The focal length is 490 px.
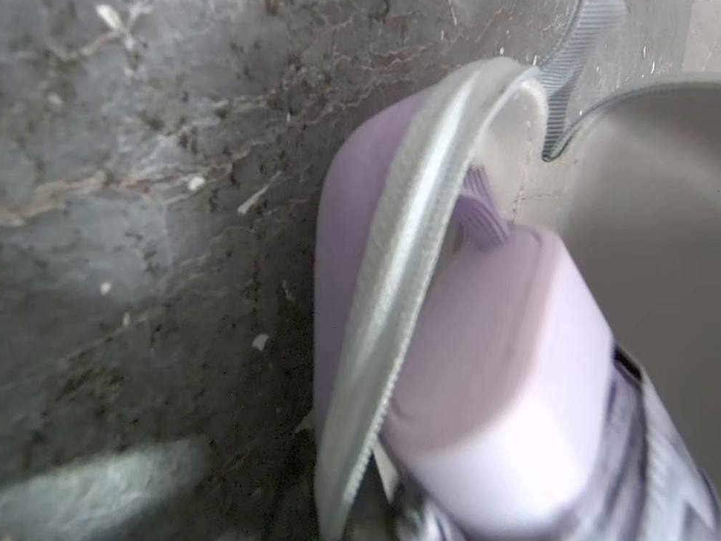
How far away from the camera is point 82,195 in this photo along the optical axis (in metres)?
0.061

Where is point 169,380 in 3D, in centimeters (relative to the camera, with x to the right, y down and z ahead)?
(-3.1, 1.6, 8.0)

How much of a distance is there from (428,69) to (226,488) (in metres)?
0.099

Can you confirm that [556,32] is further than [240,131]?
Yes

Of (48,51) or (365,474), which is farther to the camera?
(365,474)

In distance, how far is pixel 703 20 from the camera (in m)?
0.539

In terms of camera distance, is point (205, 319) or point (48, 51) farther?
point (205, 319)

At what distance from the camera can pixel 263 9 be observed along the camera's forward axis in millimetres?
76

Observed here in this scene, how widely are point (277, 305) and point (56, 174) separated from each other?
4.7 cm

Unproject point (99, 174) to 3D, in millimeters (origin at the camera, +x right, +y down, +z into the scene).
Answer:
(-35, -12, 62)

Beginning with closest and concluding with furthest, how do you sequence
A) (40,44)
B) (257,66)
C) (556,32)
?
(40,44) → (257,66) → (556,32)

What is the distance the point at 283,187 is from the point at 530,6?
0.426 feet

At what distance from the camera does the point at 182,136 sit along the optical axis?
7.0 cm

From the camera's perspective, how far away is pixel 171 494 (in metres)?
0.086

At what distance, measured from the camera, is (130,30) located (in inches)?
2.35

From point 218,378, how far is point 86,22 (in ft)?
0.188

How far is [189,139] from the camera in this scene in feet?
0.233

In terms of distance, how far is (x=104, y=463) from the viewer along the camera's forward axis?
0.074 m

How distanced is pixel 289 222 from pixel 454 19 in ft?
0.247

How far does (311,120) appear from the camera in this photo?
91 mm

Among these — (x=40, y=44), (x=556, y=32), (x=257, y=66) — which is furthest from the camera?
(x=556, y=32)

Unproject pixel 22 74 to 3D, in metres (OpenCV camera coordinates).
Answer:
(-0.039, -0.021, 0.051)

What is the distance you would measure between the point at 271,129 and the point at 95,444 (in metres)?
0.053
